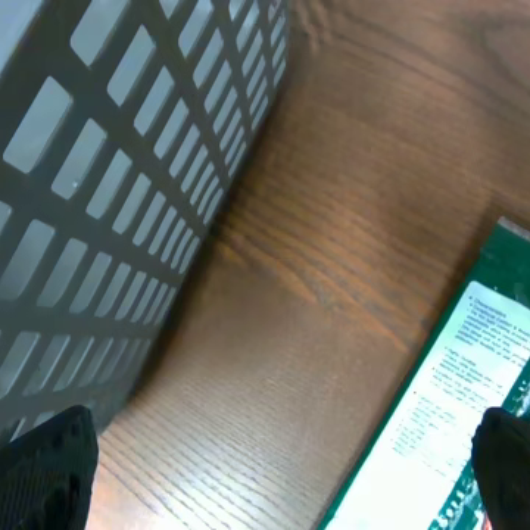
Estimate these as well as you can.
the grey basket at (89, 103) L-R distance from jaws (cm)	6.1 to the left
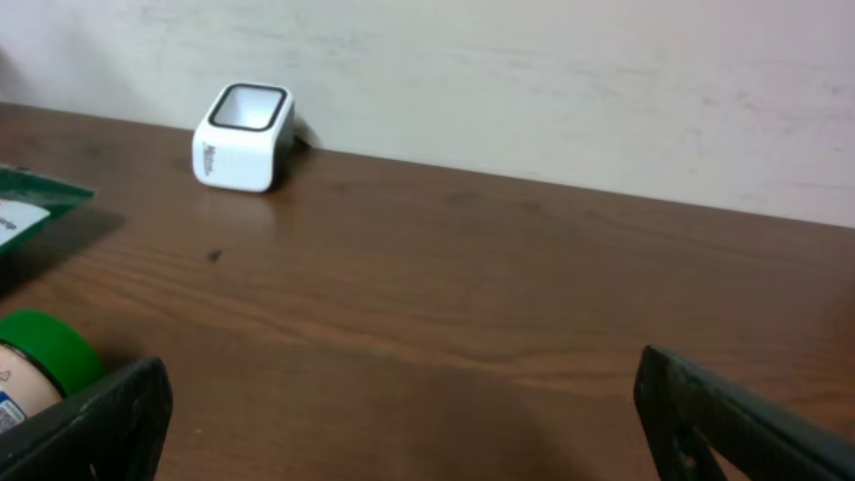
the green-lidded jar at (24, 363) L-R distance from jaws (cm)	17.5 to the left
